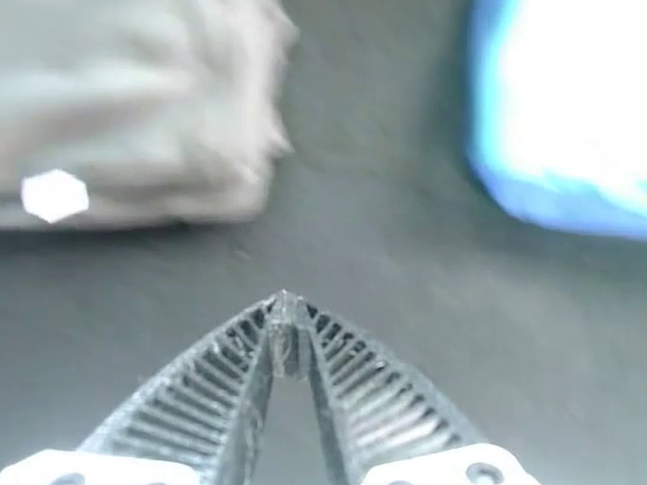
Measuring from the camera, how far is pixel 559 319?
0.702 feet

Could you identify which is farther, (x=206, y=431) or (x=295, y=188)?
(x=295, y=188)

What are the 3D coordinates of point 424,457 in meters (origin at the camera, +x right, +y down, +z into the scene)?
(0.015, 0.032, 0.081)

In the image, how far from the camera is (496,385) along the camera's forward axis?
0.209m

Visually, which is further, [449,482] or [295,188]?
[295,188]

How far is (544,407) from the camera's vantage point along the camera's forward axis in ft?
0.683

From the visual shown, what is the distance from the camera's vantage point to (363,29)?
0.759ft

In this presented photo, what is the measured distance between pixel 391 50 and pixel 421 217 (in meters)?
0.075

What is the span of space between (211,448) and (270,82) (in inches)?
6.69

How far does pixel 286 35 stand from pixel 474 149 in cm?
9.4

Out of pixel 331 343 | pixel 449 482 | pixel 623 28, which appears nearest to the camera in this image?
pixel 449 482

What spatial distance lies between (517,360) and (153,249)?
149 millimetres

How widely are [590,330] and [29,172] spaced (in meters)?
0.220

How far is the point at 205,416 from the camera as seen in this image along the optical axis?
0.294ft

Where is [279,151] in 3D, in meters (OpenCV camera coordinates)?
(-0.019, -0.038, 0.220)

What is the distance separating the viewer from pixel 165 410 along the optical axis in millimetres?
90

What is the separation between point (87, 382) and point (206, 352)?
0.400 ft

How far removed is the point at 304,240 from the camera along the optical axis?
215 millimetres

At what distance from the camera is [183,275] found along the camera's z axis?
21.0cm

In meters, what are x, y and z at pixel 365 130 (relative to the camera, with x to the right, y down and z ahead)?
(0.018, -0.048, 0.224)

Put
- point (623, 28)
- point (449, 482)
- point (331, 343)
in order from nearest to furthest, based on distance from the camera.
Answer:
point (449, 482), point (331, 343), point (623, 28)

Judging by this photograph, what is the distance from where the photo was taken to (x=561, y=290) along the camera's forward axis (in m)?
0.216

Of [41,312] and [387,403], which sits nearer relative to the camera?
[387,403]
